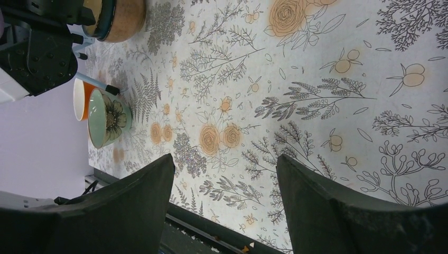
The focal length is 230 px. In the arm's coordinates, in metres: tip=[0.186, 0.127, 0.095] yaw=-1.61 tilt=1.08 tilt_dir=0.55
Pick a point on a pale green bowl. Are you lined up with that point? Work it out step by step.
Pale green bowl: pixel (109, 112)
Going straight down, the gripper lands at: (297, 145)
Error right in the picture ≈ -0.344 m
Error up in the picture ≈ 0.038 m
Picture right, in the arm's axes = (cos(yaw), sin(yaw)) = (cos(-1.61), sin(-1.61)) = (-0.039, -0.999)
Picture up, in the arm's axes = (-sin(yaw), cos(yaw)) = (0.999, -0.039)
Move = error right · picture right + error up · picture up = -0.344 · (-0.039, -0.999) + 0.038 · (0.999, -0.039) = (0.051, 0.342) m
Goal = tip + move = (0.186, 0.127) + (0.051, 0.342) = (0.237, 0.469) m
Length of the move = √(0.051² + 0.342²) = 0.346 m
Lined up (within 0.02 m)? 0.346 ≥ 0.02, so no
